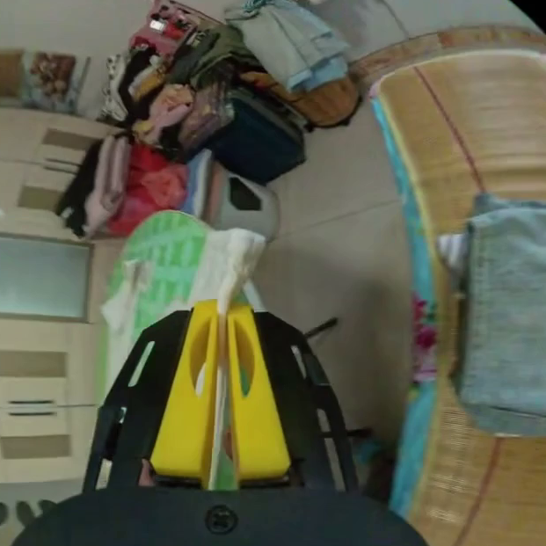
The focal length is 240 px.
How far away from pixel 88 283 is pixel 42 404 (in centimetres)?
74.5

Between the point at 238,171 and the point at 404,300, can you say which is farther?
the point at 238,171

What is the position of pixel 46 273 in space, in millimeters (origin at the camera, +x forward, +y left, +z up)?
(954, 1194, 76)

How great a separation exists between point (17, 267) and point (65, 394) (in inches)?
29.94

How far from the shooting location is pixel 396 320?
94.5 centimetres

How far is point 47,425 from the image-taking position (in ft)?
2.466

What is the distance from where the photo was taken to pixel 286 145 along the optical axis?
1303 mm

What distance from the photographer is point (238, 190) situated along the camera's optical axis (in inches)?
52.21

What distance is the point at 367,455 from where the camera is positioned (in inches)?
30.75

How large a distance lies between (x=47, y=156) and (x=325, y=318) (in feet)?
6.132

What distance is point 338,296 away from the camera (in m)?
1.156

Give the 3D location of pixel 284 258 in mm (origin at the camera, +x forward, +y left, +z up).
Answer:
(1450, -67, 88)

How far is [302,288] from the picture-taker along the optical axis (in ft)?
4.306

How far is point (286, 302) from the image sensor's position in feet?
4.485

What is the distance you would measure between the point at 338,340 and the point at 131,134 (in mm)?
1547

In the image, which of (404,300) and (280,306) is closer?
(404,300)

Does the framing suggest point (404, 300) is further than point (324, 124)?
No

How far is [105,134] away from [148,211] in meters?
0.851

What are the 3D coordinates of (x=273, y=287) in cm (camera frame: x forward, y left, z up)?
(145.7, -0.1, -8.1)

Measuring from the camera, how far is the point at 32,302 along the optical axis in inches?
34.19

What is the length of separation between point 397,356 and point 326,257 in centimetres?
57.9
